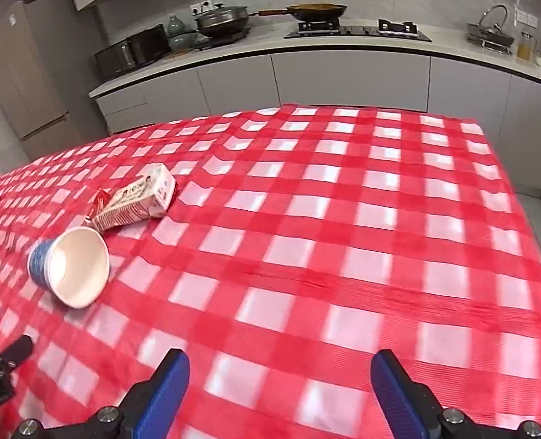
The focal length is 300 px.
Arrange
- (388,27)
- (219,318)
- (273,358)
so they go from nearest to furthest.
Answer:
(273,358), (219,318), (388,27)

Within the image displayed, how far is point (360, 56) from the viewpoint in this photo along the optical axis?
1226 mm

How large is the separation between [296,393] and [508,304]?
16.7cm

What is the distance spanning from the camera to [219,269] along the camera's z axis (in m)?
0.238

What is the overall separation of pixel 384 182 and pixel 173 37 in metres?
2.025

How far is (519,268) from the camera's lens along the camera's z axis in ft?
0.596

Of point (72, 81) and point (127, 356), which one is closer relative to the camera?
point (127, 356)

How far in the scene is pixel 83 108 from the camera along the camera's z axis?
1764mm

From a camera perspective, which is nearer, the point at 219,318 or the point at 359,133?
the point at 219,318

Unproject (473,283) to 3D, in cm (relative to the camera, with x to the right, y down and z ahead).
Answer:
(15.1, 4.1, 18.3)

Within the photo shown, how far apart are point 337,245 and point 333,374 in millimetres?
105

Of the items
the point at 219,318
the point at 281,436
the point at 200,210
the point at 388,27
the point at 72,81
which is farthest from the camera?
the point at 72,81

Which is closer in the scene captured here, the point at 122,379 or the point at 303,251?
the point at 122,379

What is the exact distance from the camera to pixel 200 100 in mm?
1628

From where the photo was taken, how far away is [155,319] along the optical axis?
0.213 metres

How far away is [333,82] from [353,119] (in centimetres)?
112.4

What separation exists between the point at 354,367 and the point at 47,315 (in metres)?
0.296

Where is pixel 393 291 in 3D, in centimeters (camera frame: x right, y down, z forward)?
(8.6, 4.8, 19.3)

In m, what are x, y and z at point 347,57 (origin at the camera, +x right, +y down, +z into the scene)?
(0.347, -0.782, 1.249)

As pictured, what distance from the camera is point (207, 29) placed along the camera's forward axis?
4.890 ft

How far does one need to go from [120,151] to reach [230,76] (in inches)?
47.04

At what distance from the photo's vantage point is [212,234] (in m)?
0.270

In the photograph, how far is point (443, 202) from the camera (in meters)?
0.250
